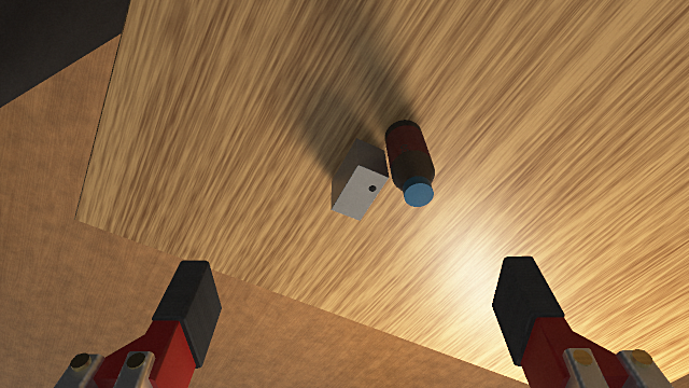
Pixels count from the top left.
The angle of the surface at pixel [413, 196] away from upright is 90 deg.
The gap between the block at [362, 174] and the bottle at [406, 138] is 0.6 cm.
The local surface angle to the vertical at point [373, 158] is 0 deg.
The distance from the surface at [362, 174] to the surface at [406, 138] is 6.4 cm.
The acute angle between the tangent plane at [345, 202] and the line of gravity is 89 deg.
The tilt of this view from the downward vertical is 36 deg.
